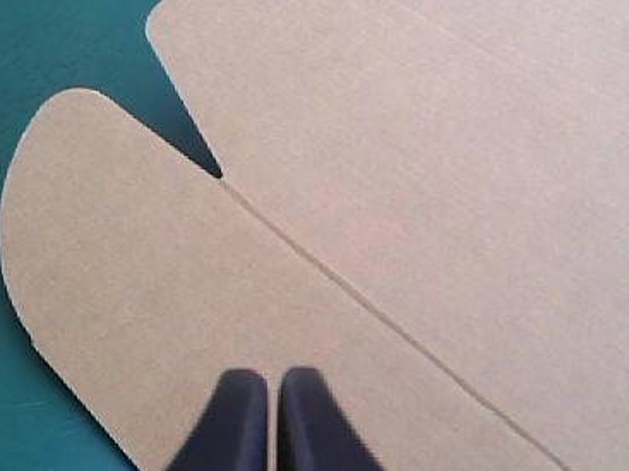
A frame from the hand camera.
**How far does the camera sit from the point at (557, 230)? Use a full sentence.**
Relative to the camera, the point at (557, 230) sits at a depth of 317 millimetres.

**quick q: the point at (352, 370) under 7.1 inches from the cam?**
no

